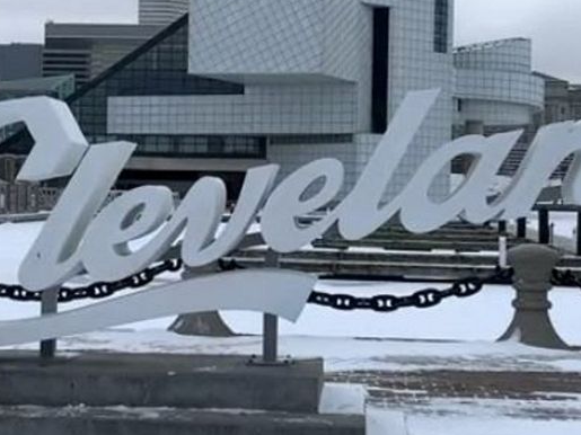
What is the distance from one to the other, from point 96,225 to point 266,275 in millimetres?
1359

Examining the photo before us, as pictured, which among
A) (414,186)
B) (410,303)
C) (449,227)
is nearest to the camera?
(414,186)

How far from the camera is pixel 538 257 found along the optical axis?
47.6 ft

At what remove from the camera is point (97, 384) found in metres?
8.33

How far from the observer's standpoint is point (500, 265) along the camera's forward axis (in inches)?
1122

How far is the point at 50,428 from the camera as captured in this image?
796 cm

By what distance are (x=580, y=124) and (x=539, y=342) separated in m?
5.00

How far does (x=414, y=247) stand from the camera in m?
35.5

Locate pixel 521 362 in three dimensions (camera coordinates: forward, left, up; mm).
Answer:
(13545, -2726, -1707)

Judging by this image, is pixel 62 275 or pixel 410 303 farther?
pixel 410 303

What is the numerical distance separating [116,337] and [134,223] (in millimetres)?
6368

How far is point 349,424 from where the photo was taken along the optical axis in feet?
25.6

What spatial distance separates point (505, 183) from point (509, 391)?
2131 millimetres

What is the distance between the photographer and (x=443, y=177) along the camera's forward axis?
60586 millimetres

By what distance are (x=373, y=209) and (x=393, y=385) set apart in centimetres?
297

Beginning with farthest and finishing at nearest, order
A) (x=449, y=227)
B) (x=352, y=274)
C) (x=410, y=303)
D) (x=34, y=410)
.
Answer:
(x=449, y=227), (x=352, y=274), (x=410, y=303), (x=34, y=410)

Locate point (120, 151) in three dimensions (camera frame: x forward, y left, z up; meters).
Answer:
(8.80, 1.33, 0.51)

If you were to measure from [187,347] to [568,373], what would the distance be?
4494 millimetres

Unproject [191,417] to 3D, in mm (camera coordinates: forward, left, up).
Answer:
(7953, 693, -1394)

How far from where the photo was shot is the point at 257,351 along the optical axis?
13.5 metres

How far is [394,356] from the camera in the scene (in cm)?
1383

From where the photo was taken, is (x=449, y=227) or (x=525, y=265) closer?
(x=525, y=265)

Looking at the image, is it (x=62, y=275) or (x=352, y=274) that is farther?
(x=352, y=274)
